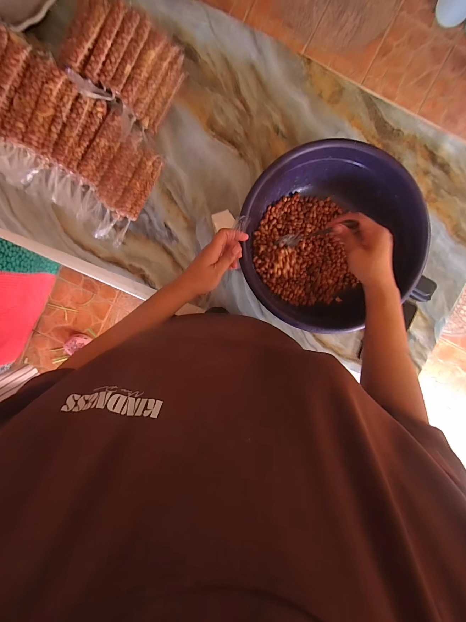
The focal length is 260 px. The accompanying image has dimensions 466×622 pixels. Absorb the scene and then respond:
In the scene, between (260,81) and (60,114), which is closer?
(60,114)

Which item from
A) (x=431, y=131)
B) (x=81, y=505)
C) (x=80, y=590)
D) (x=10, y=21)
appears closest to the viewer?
(x=80, y=590)

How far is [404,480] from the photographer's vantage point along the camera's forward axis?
7.46 inches

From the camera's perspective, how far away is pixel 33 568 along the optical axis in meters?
0.118

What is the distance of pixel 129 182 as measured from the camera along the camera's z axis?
52.5 centimetres

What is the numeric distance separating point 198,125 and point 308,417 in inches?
23.74

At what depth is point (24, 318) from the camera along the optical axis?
1.135 metres

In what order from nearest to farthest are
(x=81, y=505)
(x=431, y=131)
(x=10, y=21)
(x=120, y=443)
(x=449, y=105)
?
(x=81, y=505)
(x=120, y=443)
(x=10, y=21)
(x=431, y=131)
(x=449, y=105)

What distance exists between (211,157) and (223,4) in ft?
3.628

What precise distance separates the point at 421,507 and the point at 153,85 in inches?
27.18

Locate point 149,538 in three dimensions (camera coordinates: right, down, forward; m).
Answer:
(-0.041, 0.113, 0.130)

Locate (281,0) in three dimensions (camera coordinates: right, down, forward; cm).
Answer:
(20.4, -131.1, 110.3)

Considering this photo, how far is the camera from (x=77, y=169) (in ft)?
1.579

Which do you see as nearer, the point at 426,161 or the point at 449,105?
the point at 426,161

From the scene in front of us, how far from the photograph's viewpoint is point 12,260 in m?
0.931

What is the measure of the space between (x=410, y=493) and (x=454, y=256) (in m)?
0.578

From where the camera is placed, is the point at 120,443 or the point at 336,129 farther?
the point at 336,129

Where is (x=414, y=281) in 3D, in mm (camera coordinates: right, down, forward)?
(331, -54, 475)

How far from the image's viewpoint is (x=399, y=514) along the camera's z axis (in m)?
0.159

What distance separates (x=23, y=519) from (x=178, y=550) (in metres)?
0.079

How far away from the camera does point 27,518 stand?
13.1cm

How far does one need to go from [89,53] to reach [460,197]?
765 mm

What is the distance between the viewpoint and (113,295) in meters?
1.282
